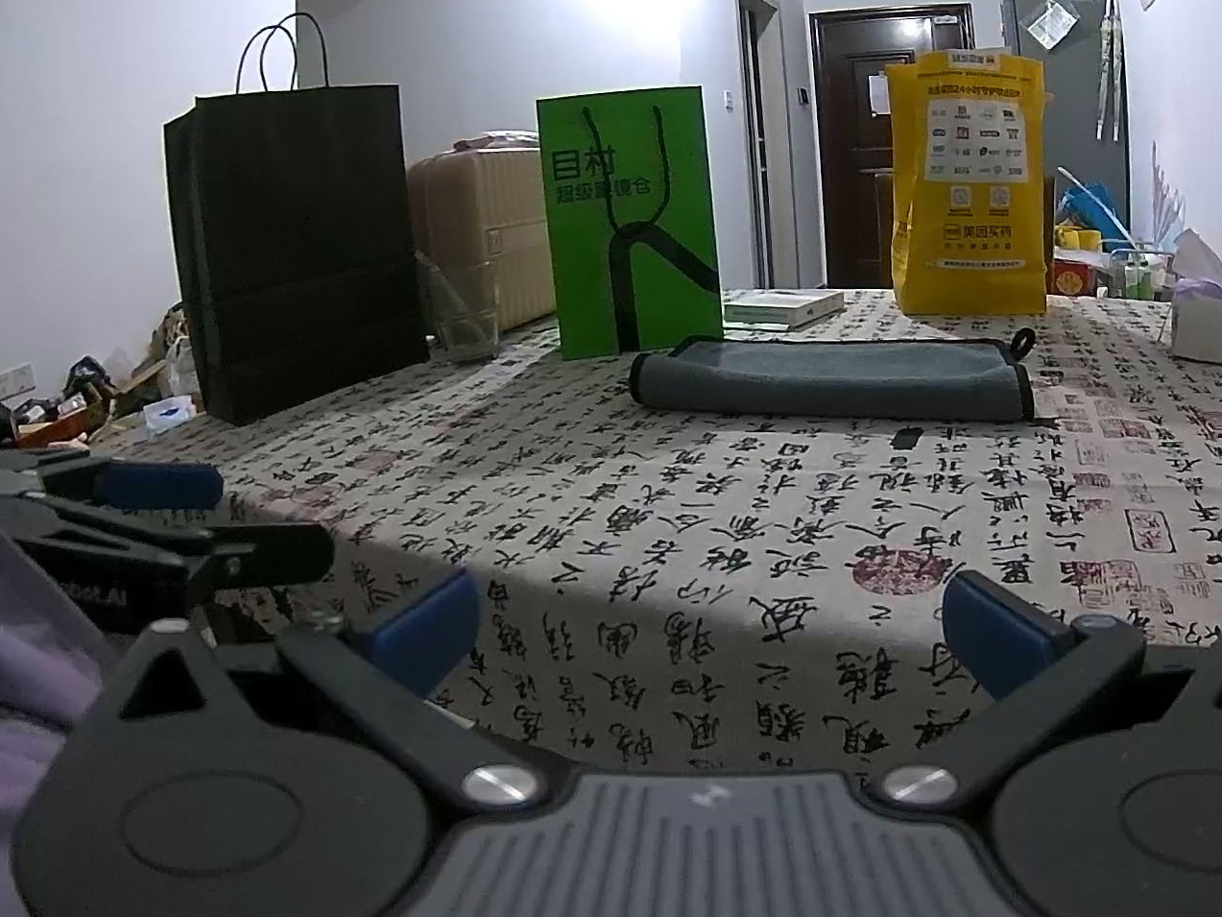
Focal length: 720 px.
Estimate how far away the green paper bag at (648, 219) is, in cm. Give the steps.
Physical size ≈ 16.9 cm
Edge pixels: (548, 229), (712, 214)
Size in the image = √((712 - 548)² + (229 - 214)²) = 165 px
Distance from the camera = focal length × physical size / size in the image = 720 × 16.9 / 165 = 73.7 cm
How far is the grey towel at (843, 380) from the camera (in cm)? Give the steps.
Physical size ≈ 29.1 cm
Edge pixels: (630, 386), (1027, 376)
Size in the image = √((1027 - 630)² + (386 - 376)²) = 397 px
Distance from the camera = focal length × physical size / size in the image = 720 × 29.1 / 397 = 52.8 cm
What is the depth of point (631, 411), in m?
0.553
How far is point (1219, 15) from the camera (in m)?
1.252
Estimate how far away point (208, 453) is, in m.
0.521
